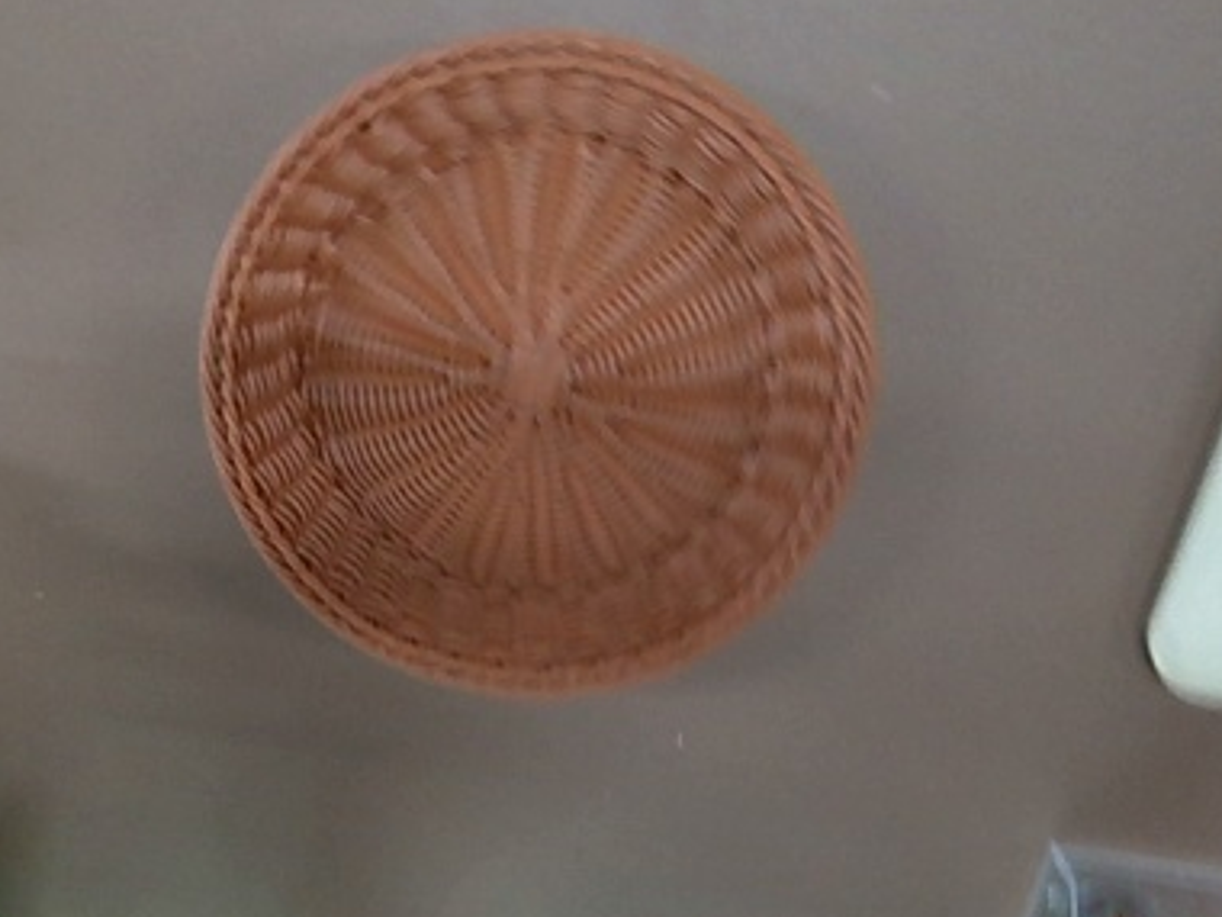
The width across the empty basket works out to 29.2 centimetres.
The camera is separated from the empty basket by 58.7 centimetres.
